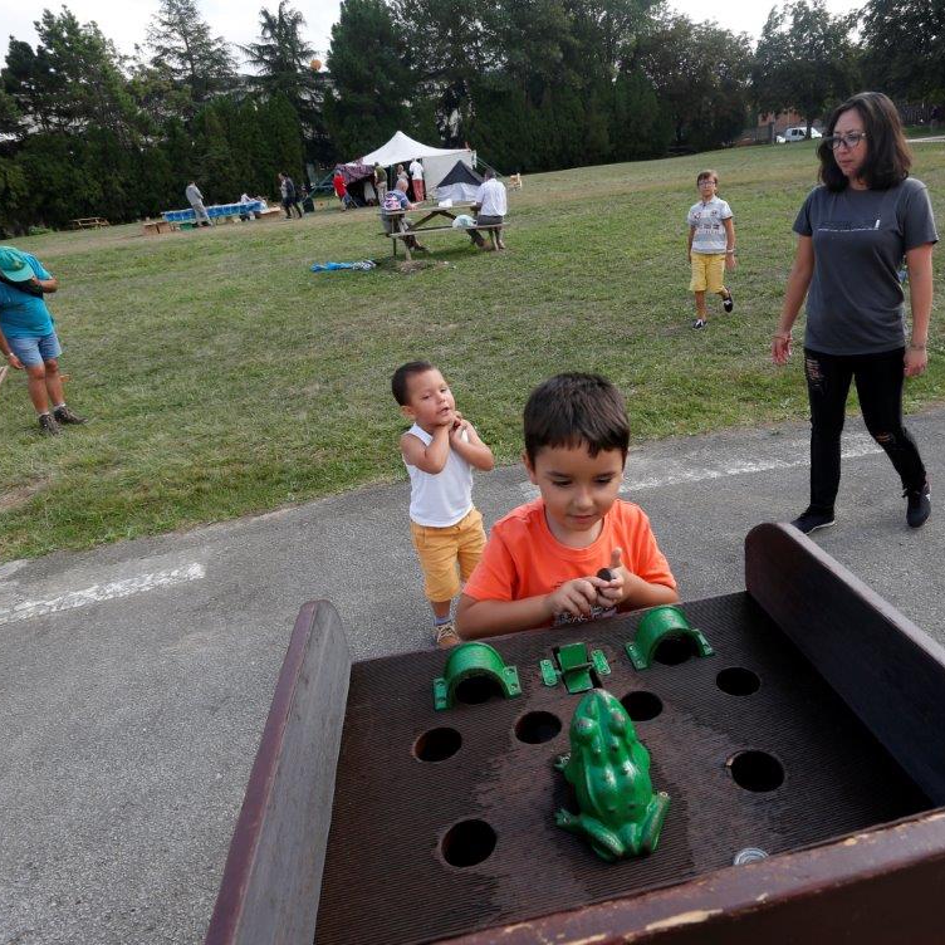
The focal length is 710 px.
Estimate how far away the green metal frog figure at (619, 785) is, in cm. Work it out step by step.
Edge pixels: (606, 690), (603, 859)
Real size ≈ 25.8 cm
Size in the image = √((606 - 603)² + (859 - 690)²) = 169 px
Distance from the camera = focal length · real size / size in the image = 710 · 25.8 / 169 = 108.4 cm
